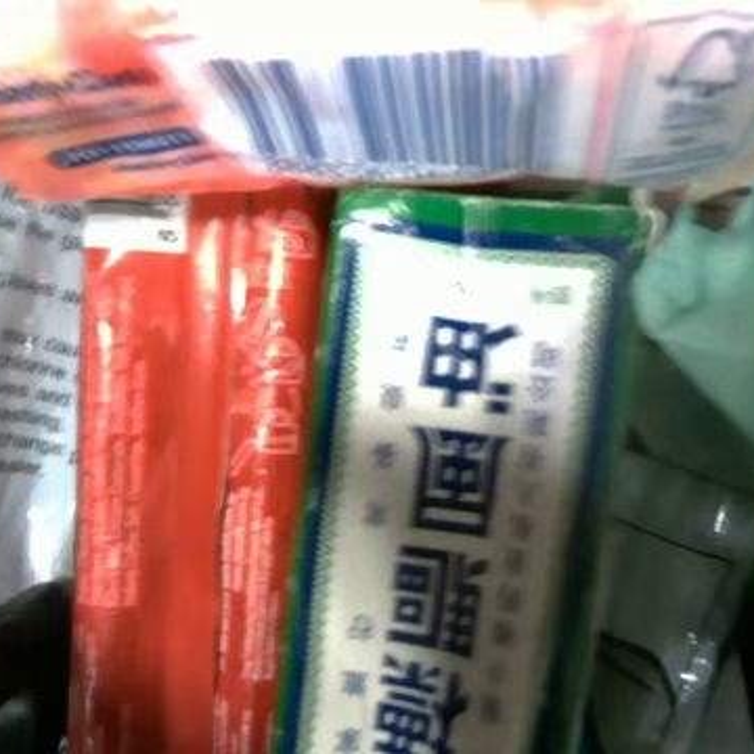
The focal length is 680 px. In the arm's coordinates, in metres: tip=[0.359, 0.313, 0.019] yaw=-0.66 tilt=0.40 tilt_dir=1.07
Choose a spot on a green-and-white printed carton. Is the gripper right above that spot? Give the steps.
Green-and-white printed carton: at (455, 482)
Where the gripper would land: (407, 619)
Gap right in the picture ≈ 0.007 m
Gap up in the picture ≈ 0.026 m
Picture right, in the arm's axes = (cos(yaw), sin(yaw)) = (cos(-0.66), sin(-0.66)) = (0.790, -0.613)
Picture up, in the arm's axes = (-sin(yaw), cos(yaw)) = (0.613, 0.790)
Move = gap right × picture right + gap up × picture up = 0.007 × (0.790, -0.613) + 0.026 × (0.613, 0.790) = (0.021, 0.016) m
New position = tip + move = (0.359, 0.313) + (0.021, 0.016) = (0.380, 0.329) m
Distance to move = √(0.021² + 0.016²) = 0.026 m
Lined up (within 0.02 m)? 0.026 ≥ 0.02, so no
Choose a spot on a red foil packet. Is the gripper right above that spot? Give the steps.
Red foil packet: at (181, 482)
Where the gripper would land: (407, 619)
Gap right in the picture ≈ -0.024 m
Gap up in the picture ≈ 0.022 m
Picture right, in the arm's axes = (cos(yaw), sin(yaw)) = (cos(-0.66), sin(-0.66)) = (0.790, -0.613)
Picture up, in the arm's axes = (-sin(yaw), cos(yaw)) = (0.613, 0.790)
Move = gap right × picture right + gap up × picture up = -0.024 × (0.790, -0.613) + 0.022 × (0.613, 0.790) = (-0.005, 0.032) m
New position = tip + move = (0.359, 0.313) + (-0.005, 0.032) = (0.354, 0.345) m
Distance to move = √((-0.005)² + 0.032²) = 0.032 m
Lined up (within 0.02 m)? 0.032 ≥ 0.02, so no
